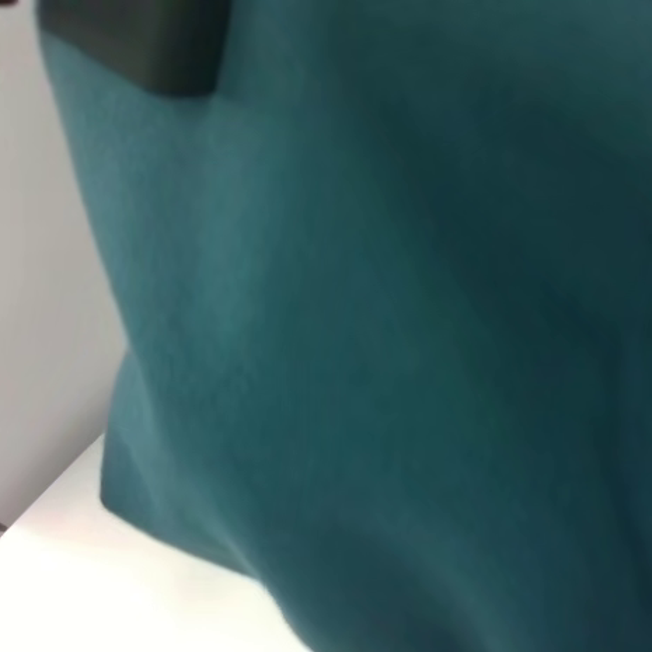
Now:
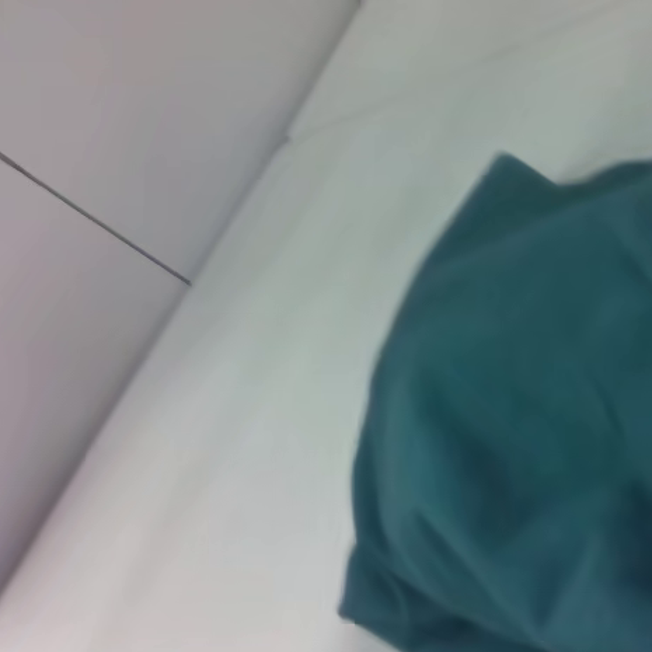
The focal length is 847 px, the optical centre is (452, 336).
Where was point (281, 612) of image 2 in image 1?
out of view
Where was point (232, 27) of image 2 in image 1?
out of view
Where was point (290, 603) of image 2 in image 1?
out of view
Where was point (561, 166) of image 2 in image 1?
out of view
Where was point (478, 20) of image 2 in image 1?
out of view
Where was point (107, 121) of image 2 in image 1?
out of view
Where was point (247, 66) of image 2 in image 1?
out of view
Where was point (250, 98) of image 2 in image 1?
out of view
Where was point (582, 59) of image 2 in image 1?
out of view
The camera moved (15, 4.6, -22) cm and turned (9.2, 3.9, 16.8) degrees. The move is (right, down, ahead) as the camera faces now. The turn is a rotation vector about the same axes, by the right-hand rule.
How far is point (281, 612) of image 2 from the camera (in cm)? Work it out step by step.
Same point in image 1: out of view, so can't triangulate
Estimated depth: about 43.1 cm
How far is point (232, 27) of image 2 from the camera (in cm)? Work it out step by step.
Same point in image 1: out of view, so can't triangulate
Estimated depth: about 90.0 cm
